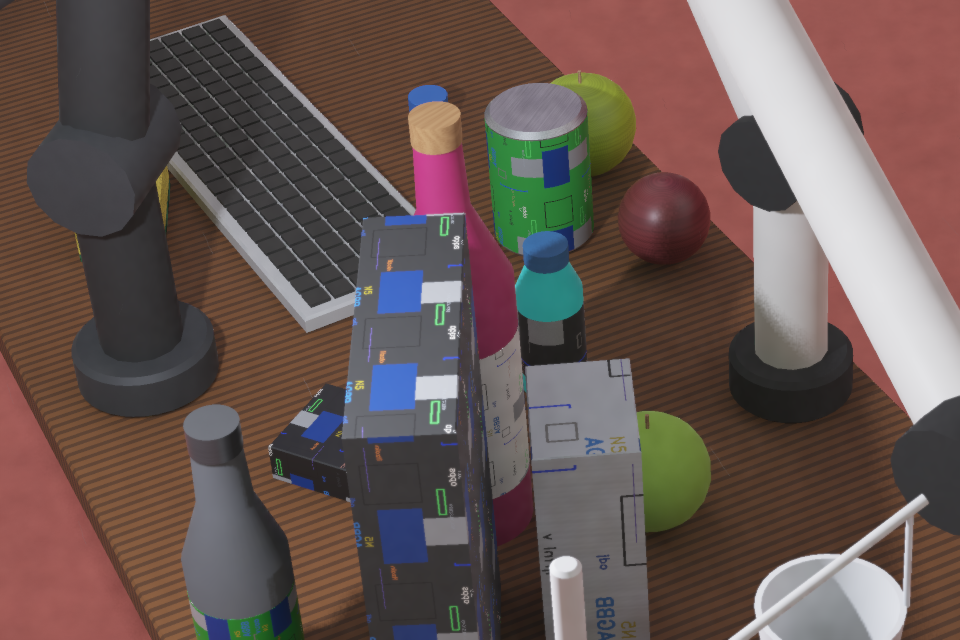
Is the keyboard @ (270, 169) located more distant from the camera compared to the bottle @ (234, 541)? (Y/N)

Y

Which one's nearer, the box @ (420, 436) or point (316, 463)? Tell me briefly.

That would be the box @ (420, 436).

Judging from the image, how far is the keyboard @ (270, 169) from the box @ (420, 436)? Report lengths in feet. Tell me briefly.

Best guess: 2.4 feet.

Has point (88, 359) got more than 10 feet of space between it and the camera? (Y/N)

N

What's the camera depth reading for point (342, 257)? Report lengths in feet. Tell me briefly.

Estimated at 5.9 feet.

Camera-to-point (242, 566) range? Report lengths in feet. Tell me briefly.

About 4.4 feet from the camera.

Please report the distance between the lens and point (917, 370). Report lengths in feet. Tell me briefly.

About 4.1 feet from the camera.

